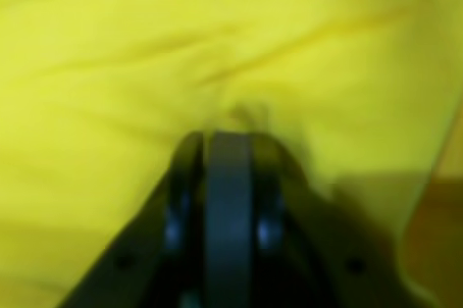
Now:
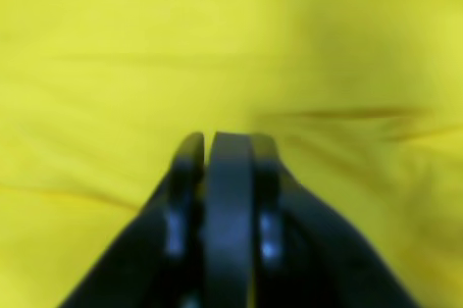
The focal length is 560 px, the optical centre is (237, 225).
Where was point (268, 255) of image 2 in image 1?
moved
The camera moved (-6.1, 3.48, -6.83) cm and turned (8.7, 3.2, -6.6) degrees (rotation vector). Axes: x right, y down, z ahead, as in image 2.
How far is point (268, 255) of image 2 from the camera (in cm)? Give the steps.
Match in image 1: it moved, so can't triangulate
Depth ≈ 9.3 cm
